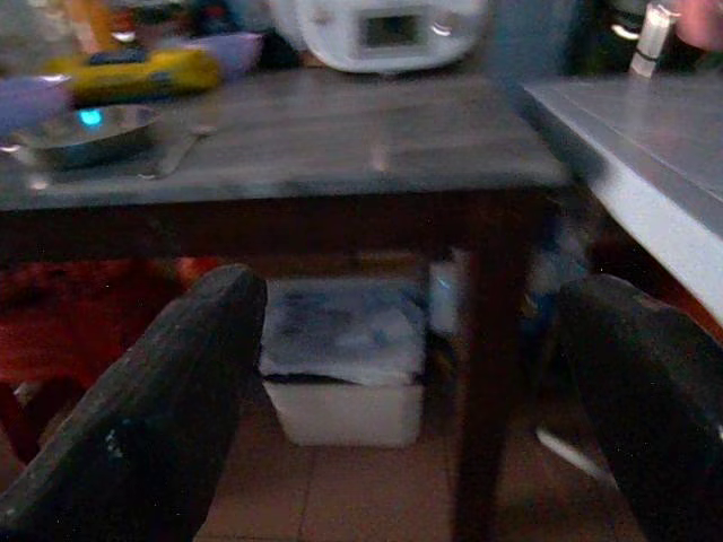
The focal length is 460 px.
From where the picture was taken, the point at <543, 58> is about 89.1 cm away.
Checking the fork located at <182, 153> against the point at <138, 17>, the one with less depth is the fork located at <182, 153>.
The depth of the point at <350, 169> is 39.0 cm.
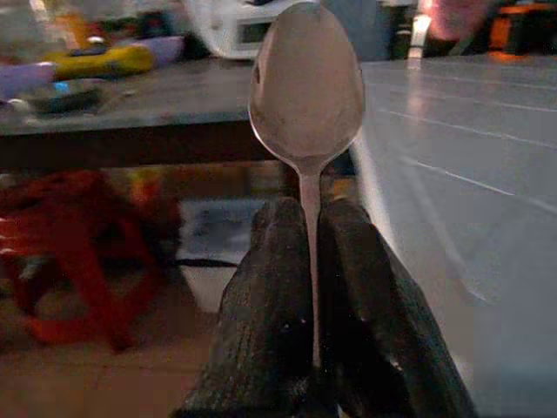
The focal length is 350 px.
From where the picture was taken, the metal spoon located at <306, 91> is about 11.7 cm away.
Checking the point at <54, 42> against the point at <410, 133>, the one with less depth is the point at <410, 133>.
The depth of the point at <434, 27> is 65.0 cm.
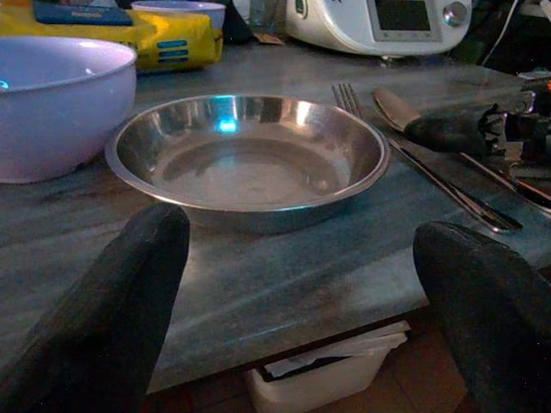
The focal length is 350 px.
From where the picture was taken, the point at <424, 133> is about 25.3 cm away.
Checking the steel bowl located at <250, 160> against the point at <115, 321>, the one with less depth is the point at <115, 321>.
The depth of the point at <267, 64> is 46.2 cm.
